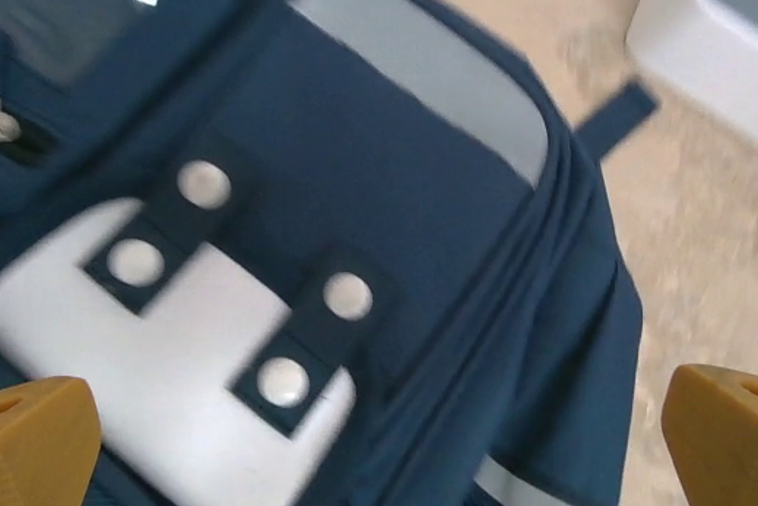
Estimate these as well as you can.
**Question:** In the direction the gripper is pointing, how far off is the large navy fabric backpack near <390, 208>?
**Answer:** 4.2 in.

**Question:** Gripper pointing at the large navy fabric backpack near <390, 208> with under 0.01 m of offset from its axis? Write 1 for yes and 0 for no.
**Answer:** 0

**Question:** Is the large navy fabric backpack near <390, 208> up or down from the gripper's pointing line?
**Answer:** Down.

